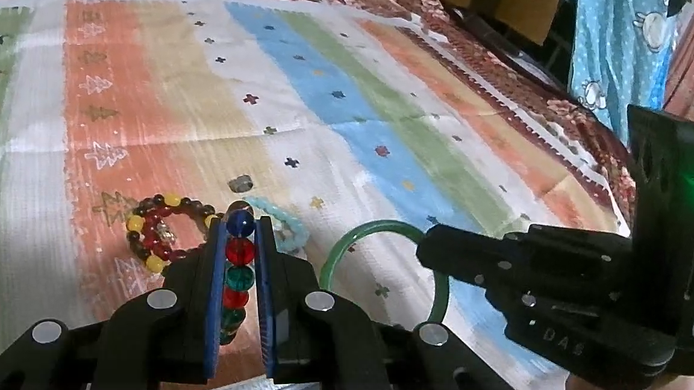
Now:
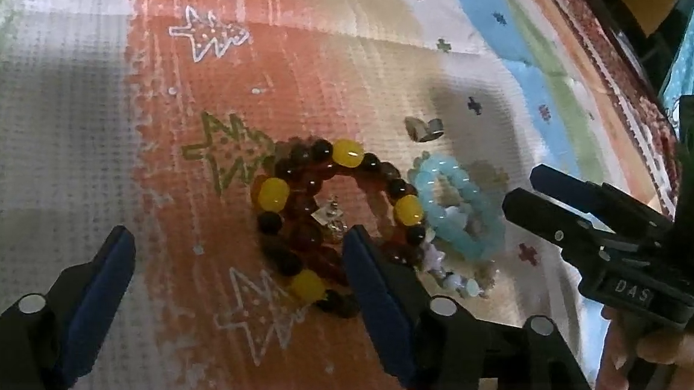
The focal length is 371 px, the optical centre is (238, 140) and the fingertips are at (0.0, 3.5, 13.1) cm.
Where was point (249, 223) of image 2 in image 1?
[124, 237]
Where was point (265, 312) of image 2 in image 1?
[132, 275]
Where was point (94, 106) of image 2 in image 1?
[50, 194]
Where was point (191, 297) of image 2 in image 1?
[95, 269]
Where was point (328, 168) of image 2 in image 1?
[166, 209]
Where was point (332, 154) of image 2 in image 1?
[164, 200]
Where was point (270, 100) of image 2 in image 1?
[137, 183]
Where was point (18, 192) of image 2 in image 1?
[17, 232]
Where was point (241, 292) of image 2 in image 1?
[120, 267]
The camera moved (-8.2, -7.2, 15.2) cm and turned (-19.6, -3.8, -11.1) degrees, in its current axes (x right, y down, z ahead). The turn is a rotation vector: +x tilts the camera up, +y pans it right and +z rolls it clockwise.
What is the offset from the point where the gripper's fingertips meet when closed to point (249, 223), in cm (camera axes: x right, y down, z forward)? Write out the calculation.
Match in image 1: (124, 237)
Lens distortion: small
Without the rotation = (124, 237) rotated by (19.6, 3.8, 11.1) degrees = (149, 88)
Disparity in y = 88 - 223 = -135 px
Pixels from centre = 88 - 140 = -52 px
Depth = (focal length · move down - pixels from centre · move ahead) / disparity = (371 · (-7.2) - (-52) · 15.2) / (-135) = (-2671.2 - (-790.4)) / (-135) = -1880.8 / (-135) = 13.9 cm
Right of the camera = (x - centre x) · depth / focal length = (249 - 238) · 13.9 / 371 = 0.4 cm
Down from the camera = (y - centre y) · depth / focal length = (223 - 140) · 13.9 / 371 = 3.1 cm
From the fingertips = (right, down, depth) - fingertips = (0.4, 3.1, 13.9) - (0.0, 3.5, 13.1) = (0.4, -0.4, 0.8) cm
Between the fingers? maybe
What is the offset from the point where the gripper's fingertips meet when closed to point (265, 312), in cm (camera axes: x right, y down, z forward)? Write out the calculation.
Match in image 1: (132, 275)
Lens distortion: large, but it has little effect on this depth
Without the rotation = (132, 275) rotated by (19.6, 3.8, 11.1) degrees = (153, 123)
Disparity in y = 123 - 312 = -189 px
Pixels from centre = 123 - 140 = -17 px
Depth = (focal length · move down - pixels from centre · move ahead) / disparity = (371 · (-7.2) - (-17) · 15.2) / (-189) = (-2671.2 - (-258.4)) / (-189) = -2412.8 / (-189) = 12.8 cm
Right of the camera ≈ 1.0 cm
Down from the camera ≈ 6.4 cm
From the fingertips = (right, down, depth) - fingertips = (1.0, 6.4, 12.8) - (0.0, 3.5, 13.1) = (1.0, 2.9, -0.3) cm
Between the fingers? no
